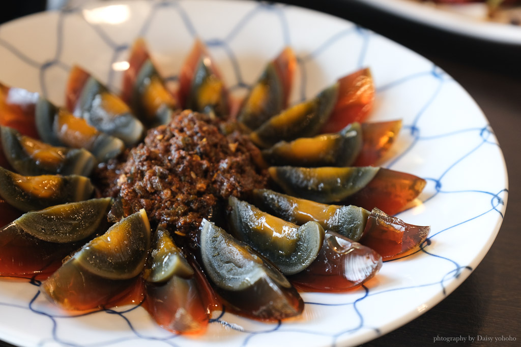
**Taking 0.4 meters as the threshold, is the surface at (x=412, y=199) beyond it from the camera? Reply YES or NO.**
NO

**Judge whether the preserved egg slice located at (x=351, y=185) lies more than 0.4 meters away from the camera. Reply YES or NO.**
NO

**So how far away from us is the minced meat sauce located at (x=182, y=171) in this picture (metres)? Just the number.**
0.212

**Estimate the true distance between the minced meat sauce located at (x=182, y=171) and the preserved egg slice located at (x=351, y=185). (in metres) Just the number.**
0.059

